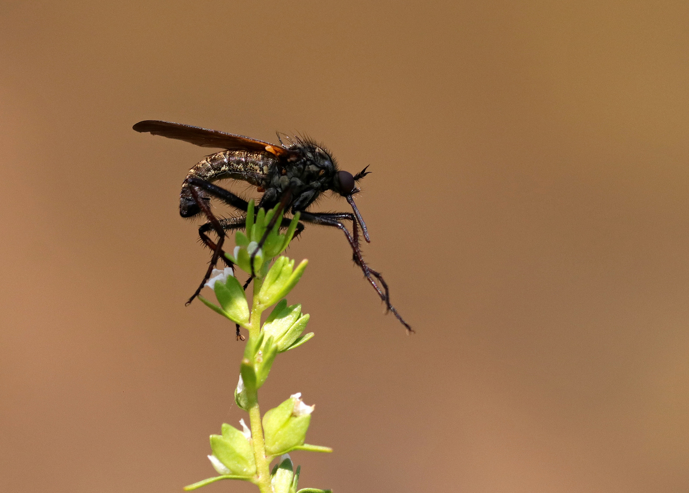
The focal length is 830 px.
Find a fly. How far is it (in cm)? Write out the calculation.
Position in the image: (275, 184)
Edges: (135, 128), (412, 331)
Apparent span = √((412 − 135)² + (331 − 128)²) = 343 px
Real span ≈ 2.0 cm
Distance from the camera = focal length × real span ÷ apparent span = 830 × 2.0 ÷ 343 = 4.8 cm
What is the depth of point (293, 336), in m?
0.034
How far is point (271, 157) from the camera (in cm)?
4.9
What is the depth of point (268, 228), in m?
0.035
